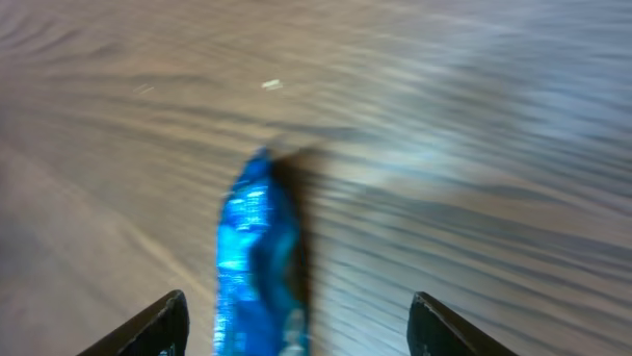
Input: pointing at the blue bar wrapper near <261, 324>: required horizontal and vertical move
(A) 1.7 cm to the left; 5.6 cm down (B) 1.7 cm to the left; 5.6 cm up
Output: A
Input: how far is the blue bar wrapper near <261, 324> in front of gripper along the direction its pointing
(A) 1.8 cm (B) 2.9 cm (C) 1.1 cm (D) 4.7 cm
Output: D
